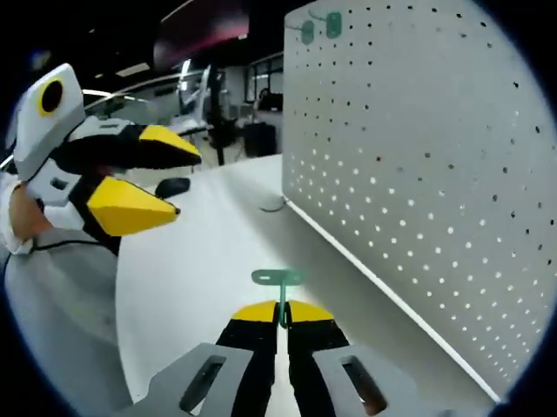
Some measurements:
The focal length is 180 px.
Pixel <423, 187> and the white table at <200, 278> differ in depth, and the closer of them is pixel <423, 187>.
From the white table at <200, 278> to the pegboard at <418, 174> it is 28.6 centimeters.
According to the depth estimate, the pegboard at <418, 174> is 13.7 centimeters from the camera.
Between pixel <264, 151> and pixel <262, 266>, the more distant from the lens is pixel <264, 151>.
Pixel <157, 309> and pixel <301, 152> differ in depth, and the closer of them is pixel <157, 309>.
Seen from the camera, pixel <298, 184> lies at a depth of 32.1 centimeters.
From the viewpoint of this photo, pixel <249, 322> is 7.6 centimeters away.
